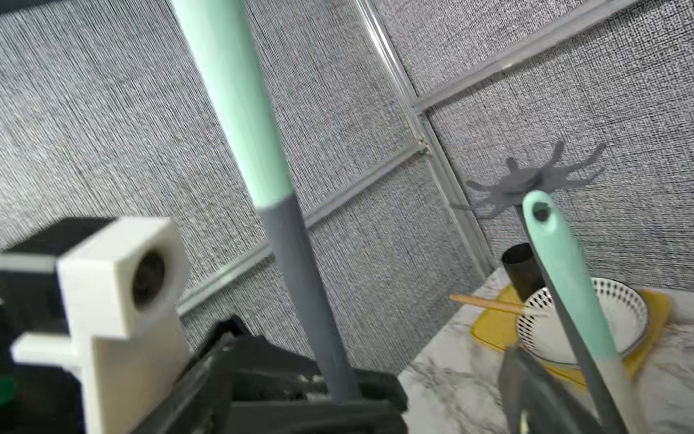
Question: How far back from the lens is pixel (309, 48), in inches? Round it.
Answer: 32 inches

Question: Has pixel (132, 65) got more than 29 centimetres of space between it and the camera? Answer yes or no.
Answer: yes

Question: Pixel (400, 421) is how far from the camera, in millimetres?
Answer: 134 millimetres

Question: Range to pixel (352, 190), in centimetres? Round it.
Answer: 81 centimetres

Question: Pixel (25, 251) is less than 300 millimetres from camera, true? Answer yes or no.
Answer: yes

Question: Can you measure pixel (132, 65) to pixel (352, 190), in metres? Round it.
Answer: 0.52 metres

